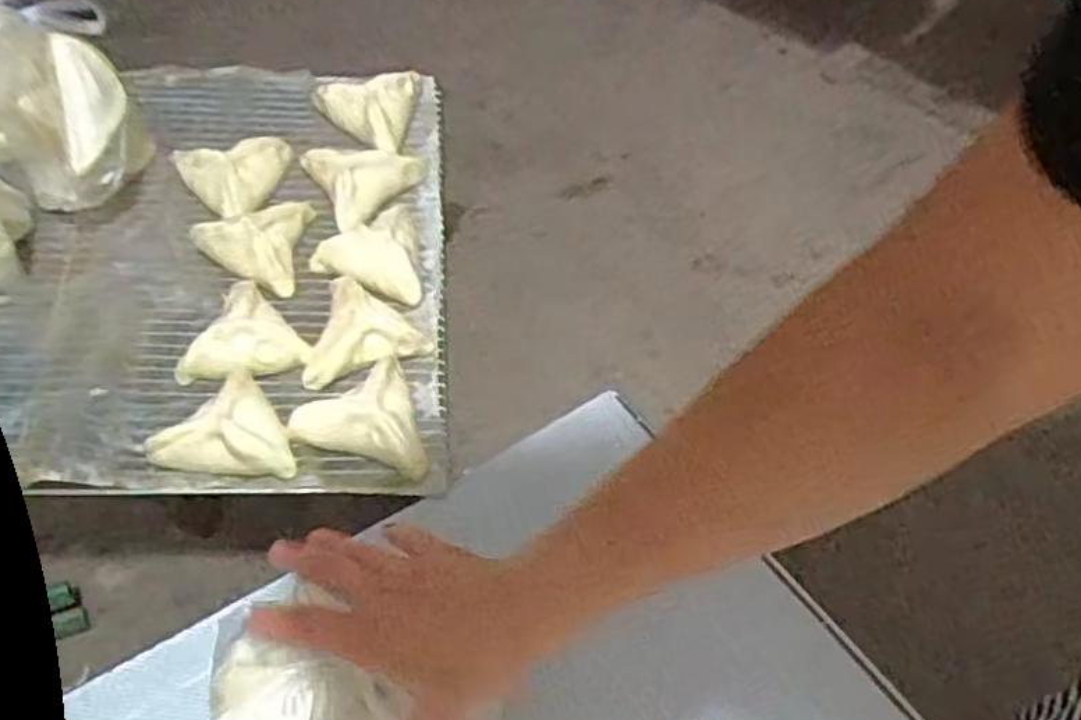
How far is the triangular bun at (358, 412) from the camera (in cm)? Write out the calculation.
Endpoints: (286, 431), (420, 431)
Actual size ≈ 10.3 cm
Size in pixels = 420 − 286 = 134 px
Focal length ≈ 880 px
Depth = focal length × actual size / size in pixels = 880 × 10.3 / 134 = 67.6 cm
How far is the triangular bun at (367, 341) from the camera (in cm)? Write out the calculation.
Endpoints: (312, 348), (433, 348)
Actual size ≈ 10.2 cm
Size in pixels = 433 − 312 = 121 px
Depth = focal length × actual size / size in pixels = 880 × 10.2 / 121 = 74.2 cm
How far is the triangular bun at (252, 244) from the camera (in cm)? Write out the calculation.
Endpoints: (190, 232), (305, 232)
Actual size ≈ 10.3 cm
Size in pixels = 305 − 190 = 115 px
Depth = focal length × actual size / size in pixels = 880 × 10.3 / 115 = 78.8 cm
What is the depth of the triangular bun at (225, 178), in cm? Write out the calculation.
Endpoints: (178, 174), (294, 154)
Actual size ≈ 11.2 cm
Size in pixels = √((294 − 178)² + (174 − 154)²) = 118 px
Depth = focal length × actual size / size in pixels = 880 × 11.2 / 118 = 83.5 cm
